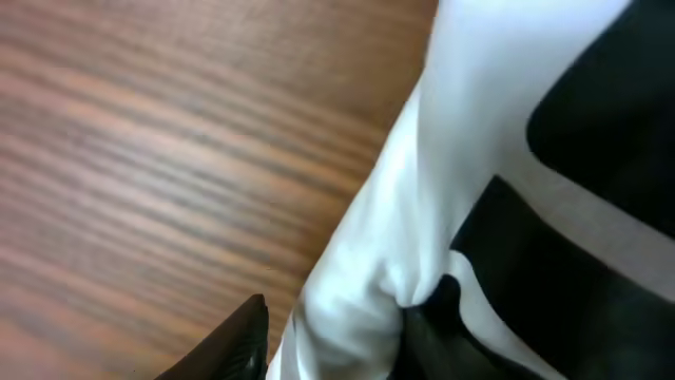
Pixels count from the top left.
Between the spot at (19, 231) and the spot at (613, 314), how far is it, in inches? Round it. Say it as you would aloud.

Seven inches.

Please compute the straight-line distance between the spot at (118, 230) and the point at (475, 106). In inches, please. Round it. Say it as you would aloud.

Four inches.

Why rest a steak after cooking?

To keep it juicy

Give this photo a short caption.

Black-and-white cloth near a gripper

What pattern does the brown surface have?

Striped

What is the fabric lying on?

A brown wood-look surface

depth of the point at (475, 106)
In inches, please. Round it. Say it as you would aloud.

Three inches.

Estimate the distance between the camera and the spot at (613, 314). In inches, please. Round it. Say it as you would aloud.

Three inches.

